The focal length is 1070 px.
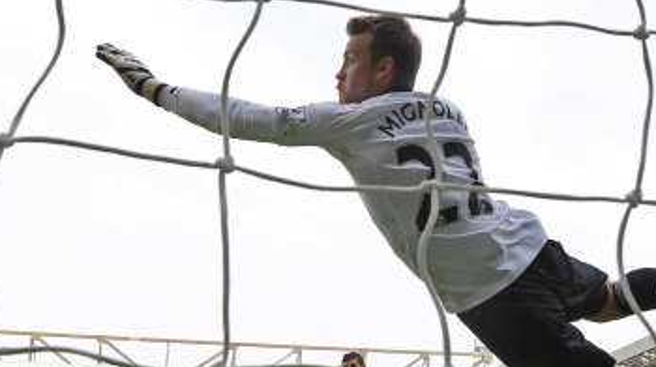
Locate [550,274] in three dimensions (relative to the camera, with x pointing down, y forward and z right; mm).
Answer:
(279, 3306, 683)

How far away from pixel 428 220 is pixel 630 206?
23.4 inches

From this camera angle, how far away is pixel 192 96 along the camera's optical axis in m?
2.97

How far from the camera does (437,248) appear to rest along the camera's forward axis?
314 cm

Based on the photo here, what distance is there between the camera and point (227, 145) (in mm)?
2868

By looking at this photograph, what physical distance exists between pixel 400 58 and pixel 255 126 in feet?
2.12

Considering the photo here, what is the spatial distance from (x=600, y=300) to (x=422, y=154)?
34.2 inches

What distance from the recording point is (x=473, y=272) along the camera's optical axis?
3126 mm

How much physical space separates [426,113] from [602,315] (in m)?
1.09

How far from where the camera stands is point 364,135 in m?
3.18

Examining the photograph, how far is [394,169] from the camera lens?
317 centimetres

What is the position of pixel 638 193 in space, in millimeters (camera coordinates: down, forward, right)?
(29, 3100, 896)

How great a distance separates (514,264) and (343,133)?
63cm

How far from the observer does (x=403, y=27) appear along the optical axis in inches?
134

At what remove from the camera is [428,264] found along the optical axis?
3.18 meters

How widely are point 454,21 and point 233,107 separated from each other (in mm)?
727

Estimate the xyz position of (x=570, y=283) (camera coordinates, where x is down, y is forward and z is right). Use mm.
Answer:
(317, 3410, 770)

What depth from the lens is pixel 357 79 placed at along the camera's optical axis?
11.1ft
